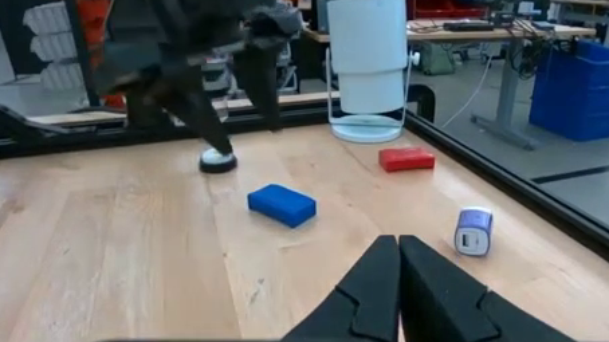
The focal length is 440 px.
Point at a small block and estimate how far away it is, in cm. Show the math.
Pixel: (275, 201)
Opposite edges: (275, 219), (288, 189)
Size in pixels = √((288 − 275)² + (219 − 189)²) = 33 px
Physical size ≈ 3.4 cm
Distance = focal length × physical size / size in pixels = 440 × 3.4 / 33 = 45.3 cm
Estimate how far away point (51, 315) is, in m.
0.301
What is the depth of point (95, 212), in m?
0.428
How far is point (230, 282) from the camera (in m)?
0.336
